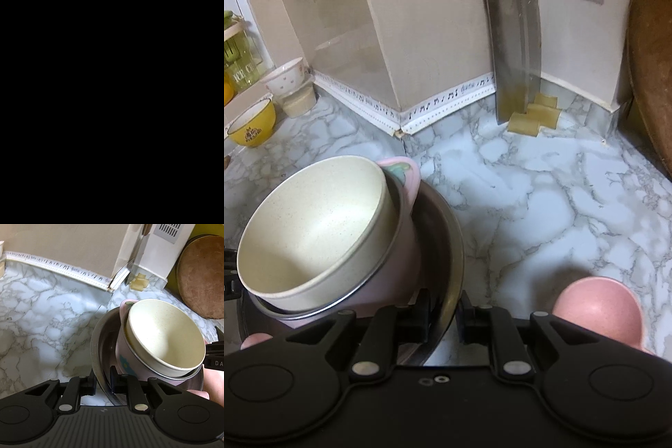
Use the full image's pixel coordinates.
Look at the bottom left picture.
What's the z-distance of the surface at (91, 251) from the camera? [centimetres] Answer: 22.9 cm.
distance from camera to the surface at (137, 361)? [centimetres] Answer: 11.9 cm.
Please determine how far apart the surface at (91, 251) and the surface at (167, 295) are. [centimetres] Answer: 36.5 cm.
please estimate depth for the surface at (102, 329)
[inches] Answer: 6.0 in.
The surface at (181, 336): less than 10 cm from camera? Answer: No.
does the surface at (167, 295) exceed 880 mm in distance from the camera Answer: No.
